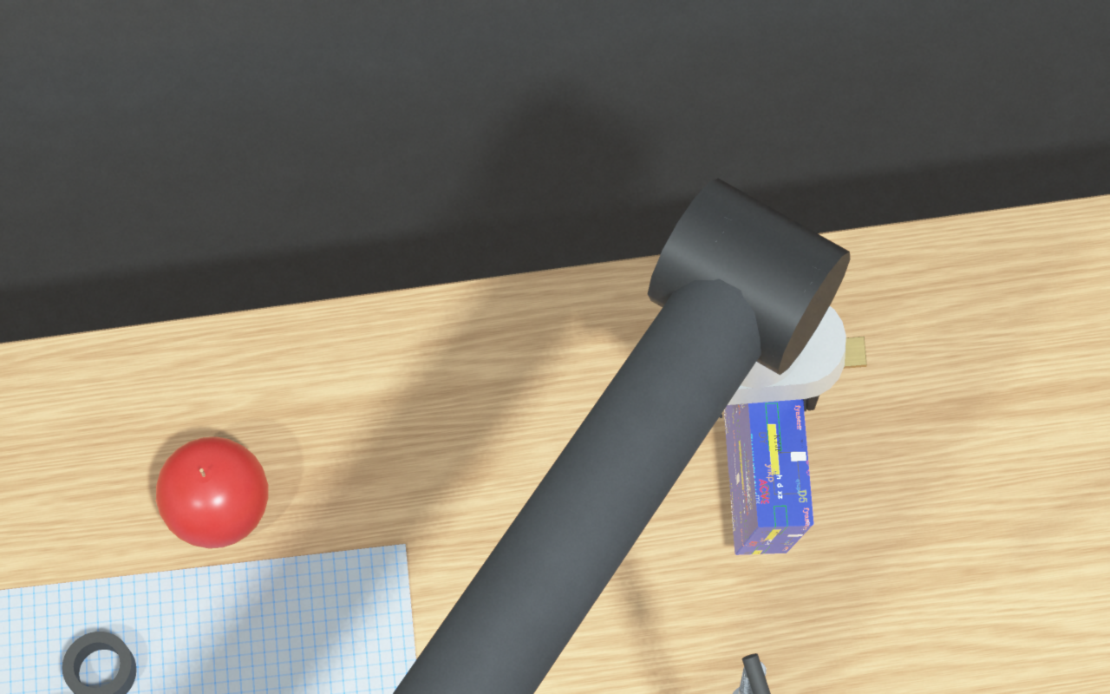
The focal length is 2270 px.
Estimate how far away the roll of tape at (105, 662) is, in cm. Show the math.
Actual size ≈ 5.0 cm
Endpoints: (62, 662), (135, 662)
Apparent size = 135 - 62 = 73 px
Depth = focal length * actual size / apparent size = 2270 * 5.0 / 73 = 155.5 cm
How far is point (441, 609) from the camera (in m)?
1.59
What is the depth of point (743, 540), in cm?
152.5
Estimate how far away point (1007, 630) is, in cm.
157.8
